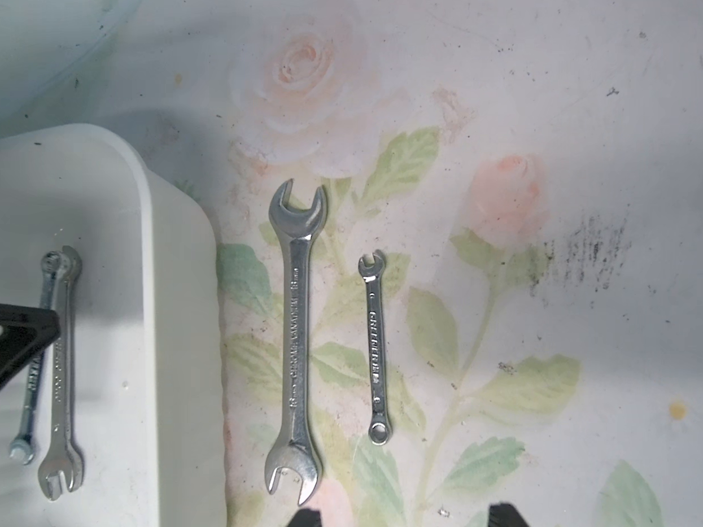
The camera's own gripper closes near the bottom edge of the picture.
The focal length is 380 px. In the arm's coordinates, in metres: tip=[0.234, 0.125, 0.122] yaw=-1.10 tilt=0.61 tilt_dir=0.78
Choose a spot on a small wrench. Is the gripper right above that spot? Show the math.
Small wrench: pixel (376, 346)
Going straight down, the gripper lands at: (439, 426)
Error right in the image ≈ -0.035 m
Error up in the image ≈ 0.040 m
Image right, in the arm's axes = (cos(yaw), sin(yaw)) = (cos(-1.10), sin(-1.10)) = (0.454, -0.891)
Image up, in the arm's axes = (-sin(yaw), cos(yaw)) = (0.891, 0.454)
Move = error right * image right + error up * image up = -0.035 * (0.454, -0.891) + 0.040 * (0.891, 0.454) = (0.020, 0.049) m
Target = tip + move = (0.234, 0.125) + (0.020, 0.049) = (0.254, 0.174) m
Distance to move = sqrt(0.020^2 + 0.049^2) = 0.053 m
Lined up (within 0.02 m)? 0.053 >= 0.02, so no
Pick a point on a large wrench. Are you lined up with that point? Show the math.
Large wrench: pixel (294, 340)
Going straight down, the gripper lands at: (439, 426)
Error right in the image ≈ -0.084 m
Error up in the image ≈ 0.043 m
Image right, in the arm's axes = (cos(yaw), sin(yaw)) = (cos(-1.10), sin(-1.10)) = (0.454, -0.891)
Image up, in the arm's axes = (-sin(yaw), cos(yaw)) = (0.891, 0.454)
Move = error right * image right + error up * image up = -0.084 * (0.454, -0.891) + 0.043 * (0.891, 0.454) = (0.000, 0.094) m
Target = tip + move = (0.234, 0.125) + (0.000, 0.094) = (0.234, 0.219) m
Distance to move = sqrt(0.000^2 + 0.094^2) = 0.094 m
Lined up (within 0.02 m)? 0.094 >= 0.02, so no
